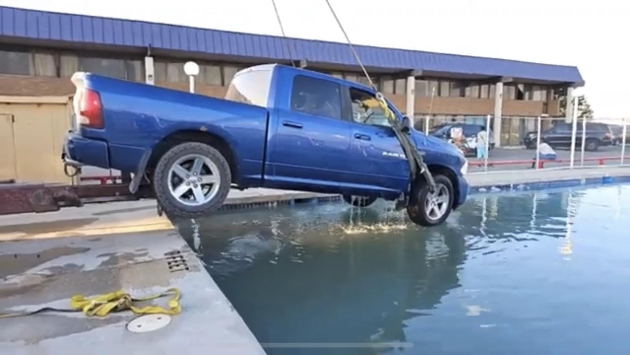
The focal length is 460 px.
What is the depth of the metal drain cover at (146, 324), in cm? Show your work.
Endpoints: (126, 325), (171, 320)
Actual span ≈ 28.5 cm
Apparent span = sqrt((171 - 126)^2 + (325 - 320)^2) = 45 px
Depth = focal length * actual span / apparent span = 460 * 28.5 / 45 = 291.3 cm
